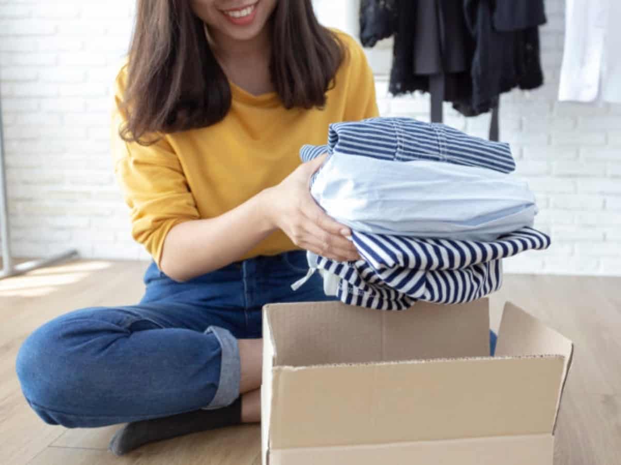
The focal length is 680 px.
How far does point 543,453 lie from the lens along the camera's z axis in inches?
24.3

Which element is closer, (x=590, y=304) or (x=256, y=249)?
(x=256, y=249)

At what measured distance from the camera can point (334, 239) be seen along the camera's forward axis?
72 centimetres

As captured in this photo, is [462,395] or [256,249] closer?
[462,395]

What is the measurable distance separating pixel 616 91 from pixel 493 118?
0.32 m

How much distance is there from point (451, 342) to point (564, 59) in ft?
4.17

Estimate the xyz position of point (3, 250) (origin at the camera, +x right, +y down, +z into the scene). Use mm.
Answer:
(-961, 55, 2138)

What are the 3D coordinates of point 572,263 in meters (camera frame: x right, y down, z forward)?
(0.86, 0.10, 2.23)

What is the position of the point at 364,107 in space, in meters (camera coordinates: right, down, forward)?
(0.09, -0.22, 1.19)

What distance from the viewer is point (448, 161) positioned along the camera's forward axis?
0.74 meters

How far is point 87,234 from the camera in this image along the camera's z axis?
2.43 m

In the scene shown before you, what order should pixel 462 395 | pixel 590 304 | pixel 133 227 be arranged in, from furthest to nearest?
1. pixel 590 304
2. pixel 133 227
3. pixel 462 395

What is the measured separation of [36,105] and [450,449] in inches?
85.0

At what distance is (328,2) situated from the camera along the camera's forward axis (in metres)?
2.05

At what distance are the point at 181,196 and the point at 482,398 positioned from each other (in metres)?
0.61

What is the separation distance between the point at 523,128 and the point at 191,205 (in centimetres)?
145

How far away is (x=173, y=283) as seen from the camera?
3.70 ft

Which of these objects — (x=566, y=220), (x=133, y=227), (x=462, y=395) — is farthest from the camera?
(x=566, y=220)

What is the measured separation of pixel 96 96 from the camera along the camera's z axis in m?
2.36

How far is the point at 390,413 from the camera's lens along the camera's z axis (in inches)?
23.3

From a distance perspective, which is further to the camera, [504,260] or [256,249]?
[504,260]

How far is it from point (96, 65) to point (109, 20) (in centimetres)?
16

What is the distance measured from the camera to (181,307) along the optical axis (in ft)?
3.51
